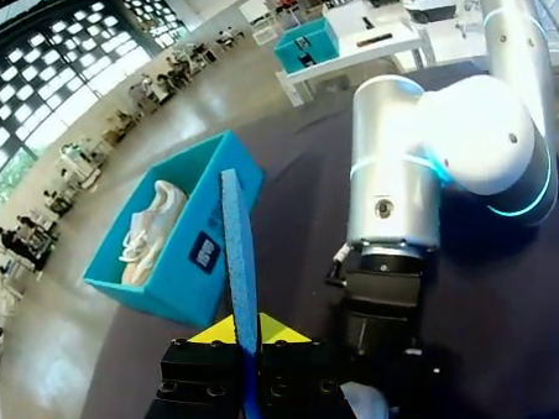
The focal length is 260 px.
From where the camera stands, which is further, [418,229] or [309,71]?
[309,71]

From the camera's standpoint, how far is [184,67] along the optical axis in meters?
7.484

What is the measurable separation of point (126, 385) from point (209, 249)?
1.120 feet

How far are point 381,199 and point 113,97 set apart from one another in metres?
9.094

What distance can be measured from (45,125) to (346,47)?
329.90 inches

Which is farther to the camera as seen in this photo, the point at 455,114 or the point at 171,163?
the point at 171,163

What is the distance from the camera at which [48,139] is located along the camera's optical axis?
5.264 m

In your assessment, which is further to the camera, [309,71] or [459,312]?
[309,71]

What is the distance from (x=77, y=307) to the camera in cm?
241.3

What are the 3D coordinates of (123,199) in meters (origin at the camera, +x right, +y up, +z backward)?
(-2.458, 0.169, -3.610)

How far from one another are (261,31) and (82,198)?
268.05 inches

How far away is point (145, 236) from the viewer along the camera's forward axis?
0.502m

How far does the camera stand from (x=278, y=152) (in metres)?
0.647

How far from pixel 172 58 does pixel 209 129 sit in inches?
239.95

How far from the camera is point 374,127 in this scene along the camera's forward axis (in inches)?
9.46

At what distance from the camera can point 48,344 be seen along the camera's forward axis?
7.339 feet

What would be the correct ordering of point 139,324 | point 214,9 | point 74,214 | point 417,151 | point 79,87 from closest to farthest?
1. point 417,151
2. point 139,324
3. point 74,214
4. point 79,87
5. point 214,9

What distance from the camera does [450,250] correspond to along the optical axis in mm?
291

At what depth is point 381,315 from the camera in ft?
0.627

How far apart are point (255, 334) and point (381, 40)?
1370 millimetres

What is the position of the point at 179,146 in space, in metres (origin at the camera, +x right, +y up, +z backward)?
(-1.492, 0.969, -3.688)

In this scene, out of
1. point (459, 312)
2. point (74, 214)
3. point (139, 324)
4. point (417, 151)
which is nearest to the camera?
point (417, 151)

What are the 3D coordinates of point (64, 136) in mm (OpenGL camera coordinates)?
(-6286, 2259, -5622)
